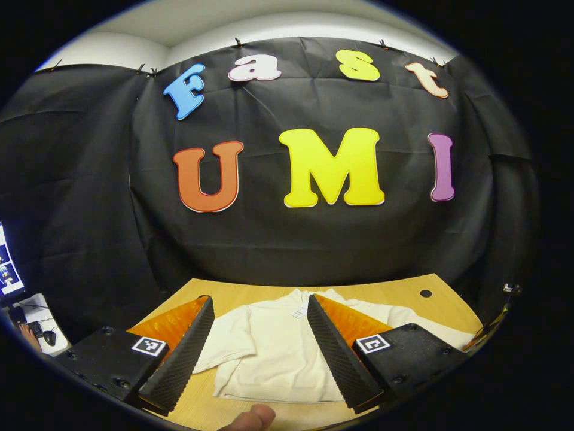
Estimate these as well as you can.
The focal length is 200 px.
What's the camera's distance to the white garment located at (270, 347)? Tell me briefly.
Depth: 362 millimetres.
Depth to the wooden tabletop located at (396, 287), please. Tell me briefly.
Close to 595 millimetres.
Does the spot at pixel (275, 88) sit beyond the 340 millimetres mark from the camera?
yes
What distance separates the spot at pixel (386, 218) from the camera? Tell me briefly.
Maybe 600 millimetres.
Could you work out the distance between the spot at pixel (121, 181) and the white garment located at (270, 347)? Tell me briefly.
~928 millimetres
